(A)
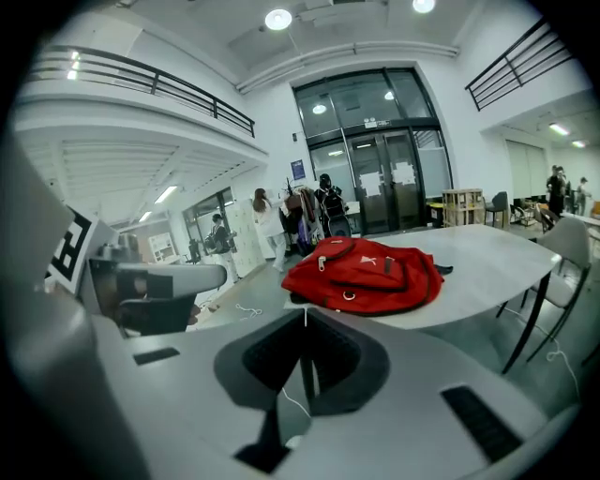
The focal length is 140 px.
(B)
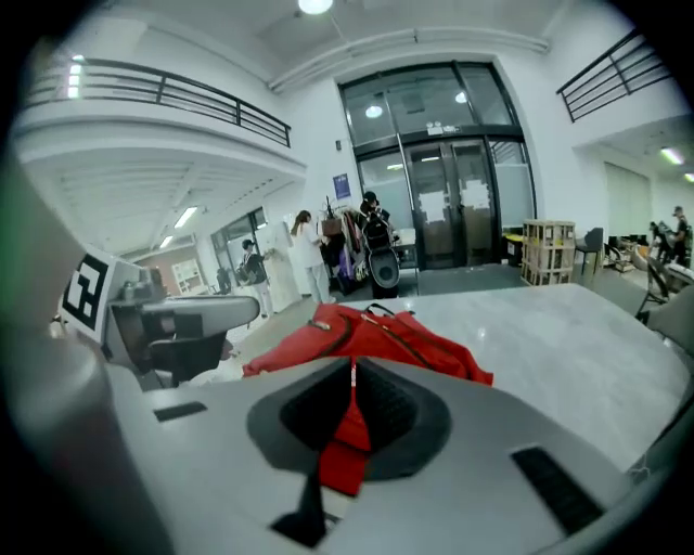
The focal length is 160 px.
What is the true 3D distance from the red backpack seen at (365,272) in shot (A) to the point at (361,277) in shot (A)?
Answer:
0.02 m.
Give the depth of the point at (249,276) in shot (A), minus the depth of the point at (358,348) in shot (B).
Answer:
2.61 m.
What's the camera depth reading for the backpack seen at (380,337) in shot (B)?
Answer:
0.32 m.
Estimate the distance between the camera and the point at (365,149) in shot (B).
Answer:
2.72 m.
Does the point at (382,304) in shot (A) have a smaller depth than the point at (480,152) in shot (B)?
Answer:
Yes.
